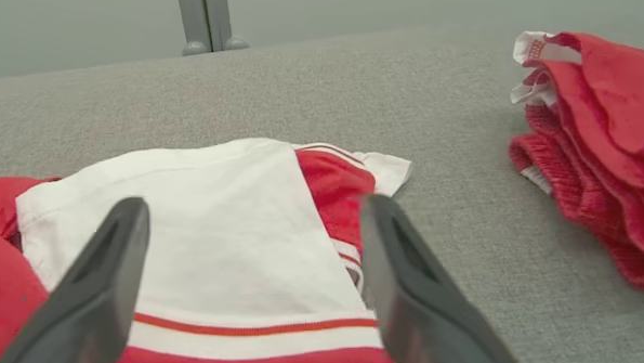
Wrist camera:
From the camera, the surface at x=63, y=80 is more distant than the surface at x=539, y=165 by 0.160 m.
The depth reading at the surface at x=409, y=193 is 0.300 m.
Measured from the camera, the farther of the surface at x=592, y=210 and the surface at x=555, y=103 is the surface at x=555, y=103.
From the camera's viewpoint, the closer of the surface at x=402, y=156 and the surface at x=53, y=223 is the surface at x=53, y=223.
